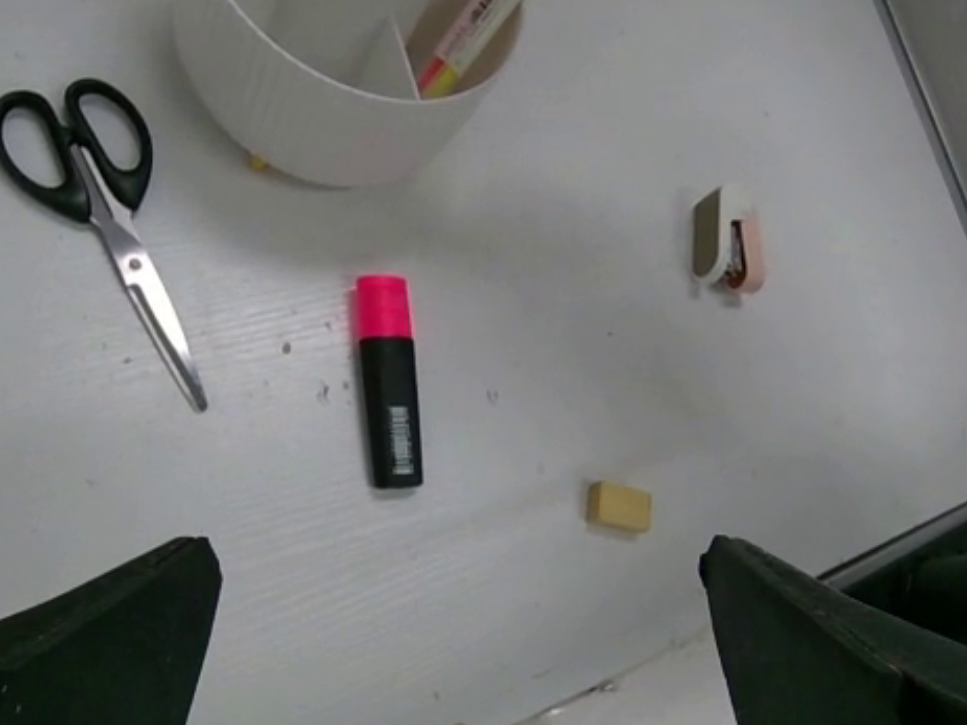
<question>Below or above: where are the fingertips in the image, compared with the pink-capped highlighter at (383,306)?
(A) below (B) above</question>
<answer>A</answer>
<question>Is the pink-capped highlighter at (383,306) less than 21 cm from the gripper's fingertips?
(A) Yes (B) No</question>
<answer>B</answer>
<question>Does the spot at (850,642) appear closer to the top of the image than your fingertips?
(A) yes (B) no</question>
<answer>B</answer>
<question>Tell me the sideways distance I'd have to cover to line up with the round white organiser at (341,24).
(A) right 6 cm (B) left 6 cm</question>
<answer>B</answer>
